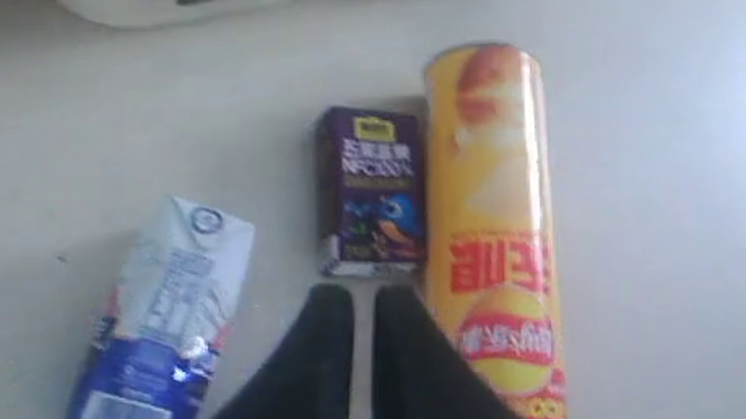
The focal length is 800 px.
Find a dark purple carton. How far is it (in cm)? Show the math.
Location: (369, 150)
Edges: (369, 111), (374, 275)
Apparent span = √((374 - 369)² + (275 - 111)²) = 164 px
True span ≈ 8.6 cm
Distance from the camera = focal length · true span / apparent span = 800 · 8.6 / 164 = 42.0 cm
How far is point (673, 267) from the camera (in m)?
0.498
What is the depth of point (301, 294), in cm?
40.6
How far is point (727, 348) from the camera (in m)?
0.490
